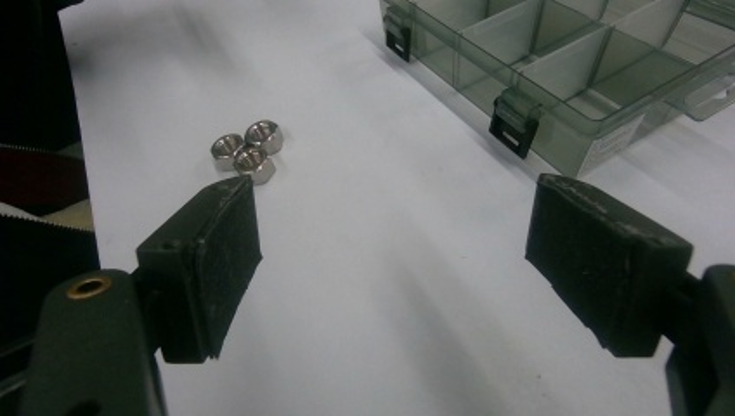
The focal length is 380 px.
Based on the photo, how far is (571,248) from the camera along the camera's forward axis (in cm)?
8.5

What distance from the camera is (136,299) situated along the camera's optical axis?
6.4 centimetres

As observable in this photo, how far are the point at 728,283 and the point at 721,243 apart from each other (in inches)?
5.31

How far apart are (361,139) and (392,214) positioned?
0.201ft

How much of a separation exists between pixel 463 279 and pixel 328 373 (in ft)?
0.232

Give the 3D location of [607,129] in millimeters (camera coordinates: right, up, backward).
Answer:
(105, 34, -163)

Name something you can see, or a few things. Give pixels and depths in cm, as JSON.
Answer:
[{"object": "nuts", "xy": [247, 149], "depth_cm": 22.7}]

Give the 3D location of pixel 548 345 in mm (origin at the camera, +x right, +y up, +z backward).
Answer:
(71, -54, -147)

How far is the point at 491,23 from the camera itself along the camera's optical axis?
219 millimetres

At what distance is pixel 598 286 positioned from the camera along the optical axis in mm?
77

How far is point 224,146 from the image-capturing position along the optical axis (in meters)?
0.232

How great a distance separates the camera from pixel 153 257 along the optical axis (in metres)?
0.066

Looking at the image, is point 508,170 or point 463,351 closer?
point 463,351

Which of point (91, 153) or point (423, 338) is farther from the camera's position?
point (91, 153)

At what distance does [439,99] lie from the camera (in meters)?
0.245

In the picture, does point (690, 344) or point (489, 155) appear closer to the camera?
point (690, 344)

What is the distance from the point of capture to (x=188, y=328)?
7.0 cm

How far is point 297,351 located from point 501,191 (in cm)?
12.6
